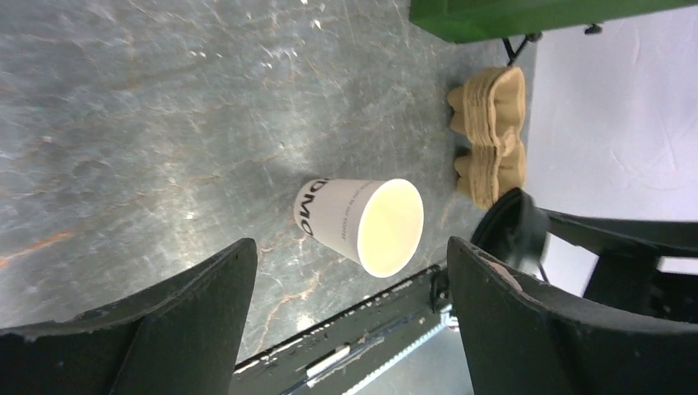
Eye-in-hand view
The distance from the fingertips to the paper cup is 13.7 centimeters.
